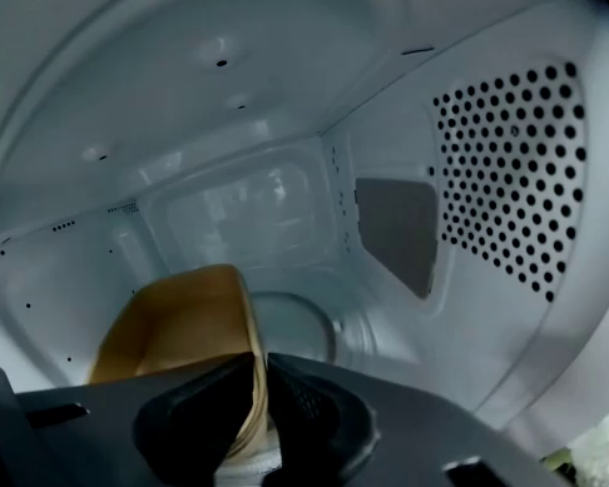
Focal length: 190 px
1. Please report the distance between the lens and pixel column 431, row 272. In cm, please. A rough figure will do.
10 cm
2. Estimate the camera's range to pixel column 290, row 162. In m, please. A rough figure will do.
0.24 m
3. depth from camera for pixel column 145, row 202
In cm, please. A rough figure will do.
21 cm
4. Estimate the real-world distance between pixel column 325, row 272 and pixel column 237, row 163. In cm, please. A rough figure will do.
19 cm
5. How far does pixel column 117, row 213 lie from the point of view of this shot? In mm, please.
181 mm
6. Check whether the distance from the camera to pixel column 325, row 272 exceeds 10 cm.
yep
